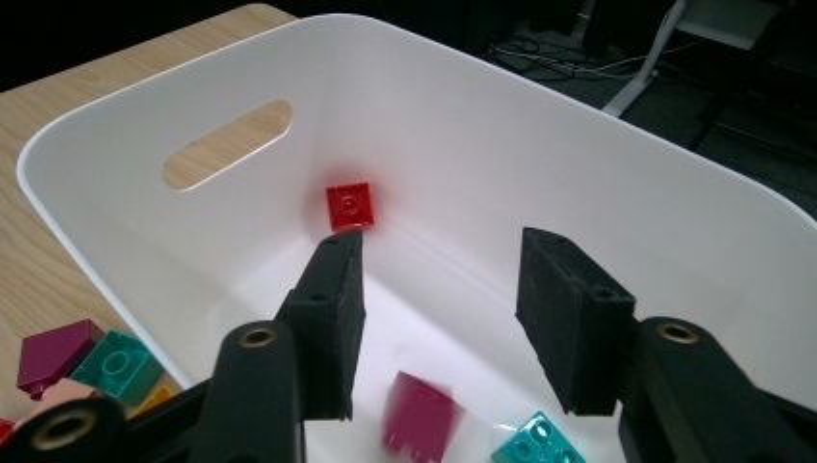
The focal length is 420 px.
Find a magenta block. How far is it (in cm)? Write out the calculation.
Location: (419, 411)
Edge pixels: (385, 407), (451, 435)
Size in pixels = sqrt((451 - 385)^2 + (435 - 407)^2) = 72 px
Real size: about 3.8 cm
Depth = focal length * real size / size in pixels = 420 * 3.8 / 72 = 22.2 cm
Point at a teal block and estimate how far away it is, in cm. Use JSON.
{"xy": [530, 440], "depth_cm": 21.1}
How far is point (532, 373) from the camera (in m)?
0.254
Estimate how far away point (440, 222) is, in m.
0.299
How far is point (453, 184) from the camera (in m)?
0.266
